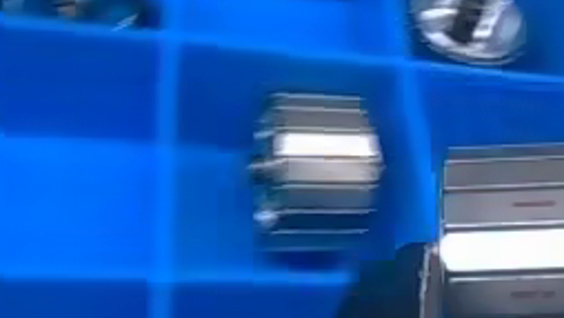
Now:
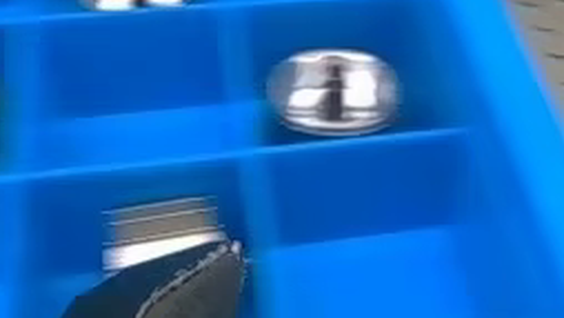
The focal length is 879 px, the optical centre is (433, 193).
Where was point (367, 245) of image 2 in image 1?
hidden
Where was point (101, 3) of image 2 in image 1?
out of view
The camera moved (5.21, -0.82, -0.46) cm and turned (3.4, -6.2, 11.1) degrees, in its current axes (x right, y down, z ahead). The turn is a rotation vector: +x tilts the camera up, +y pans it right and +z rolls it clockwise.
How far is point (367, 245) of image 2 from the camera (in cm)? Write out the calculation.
Same point in image 1: hidden, so can't triangulate
Depth ≈ 22.6 cm
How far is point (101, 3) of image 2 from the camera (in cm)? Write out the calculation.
Same point in image 1: out of view, so can't triangulate
Depth ≈ 23.8 cm
